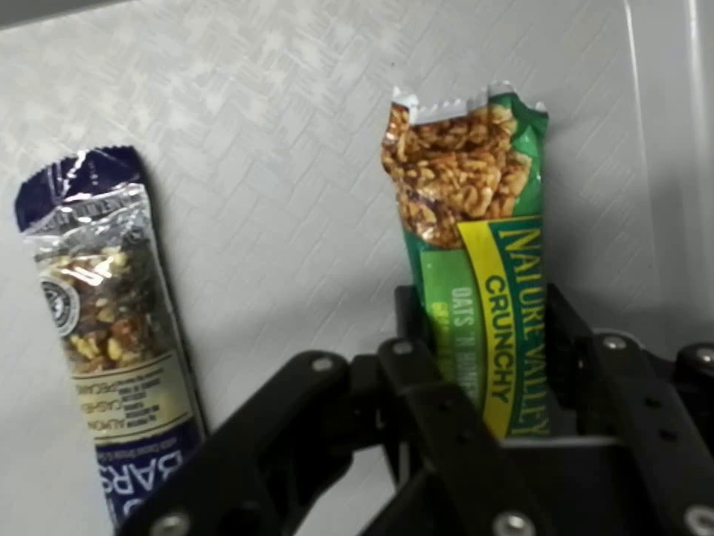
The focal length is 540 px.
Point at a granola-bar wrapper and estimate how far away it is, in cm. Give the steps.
Position in the image: (84, 213)
Edge pixels: (63, 349), (172, 315)
Span in the image = sqrt((172 - 63)^2 + (349 - 315)^2) = 114 px
Actual span ≈ 3.4 cm
Depth = focal length * actual span / span in the image = 540 * 3.4 / 114 = 16.1 cm
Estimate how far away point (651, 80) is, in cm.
15.6
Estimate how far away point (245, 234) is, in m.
0.18
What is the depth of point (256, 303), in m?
0.18
